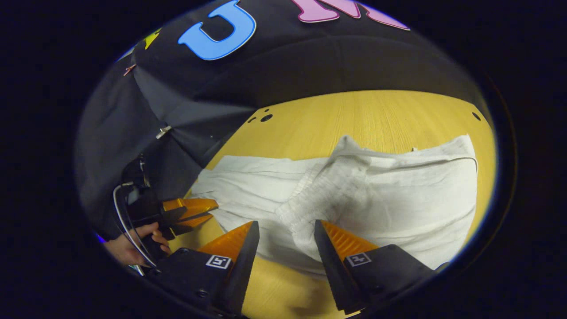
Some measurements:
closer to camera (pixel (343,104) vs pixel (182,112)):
pixel (343,104)
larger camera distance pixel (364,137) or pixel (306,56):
pixel (306,56)
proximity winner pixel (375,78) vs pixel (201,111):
pixel (375,78)
